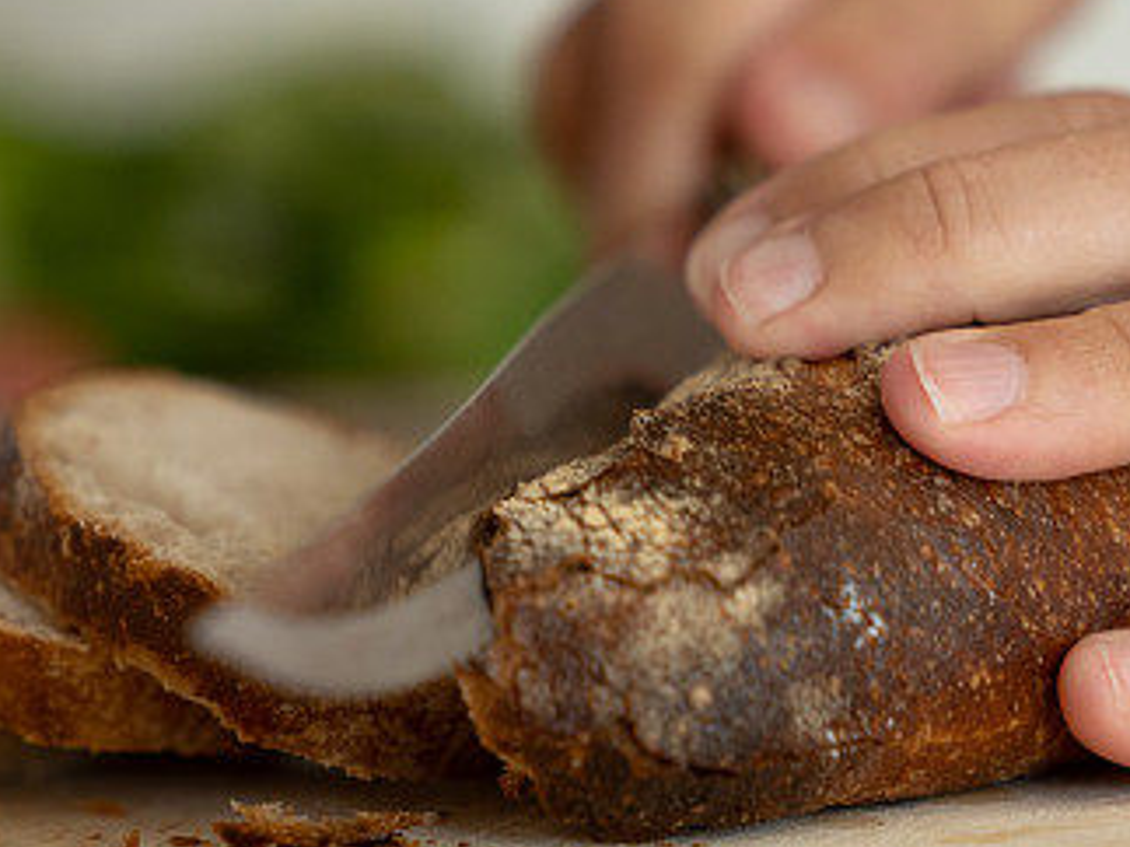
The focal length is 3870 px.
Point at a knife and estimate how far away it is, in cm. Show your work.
Position in the image: (453, 484)
Edge pixels: (264, 680), (676, 281)
Size in the image = √((676 − 264)² + (680 − 281)²) = 574 px
True size ≈ 11.1 cm
Distance = focal length × true size / size in the image = 3870 × 11.1 / 574 = 74.8 cm
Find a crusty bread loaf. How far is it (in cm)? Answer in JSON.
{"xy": [806, 610], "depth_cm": 70.1}
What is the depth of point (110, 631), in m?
0.753
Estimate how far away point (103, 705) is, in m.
0.771
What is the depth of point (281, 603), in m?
0.732
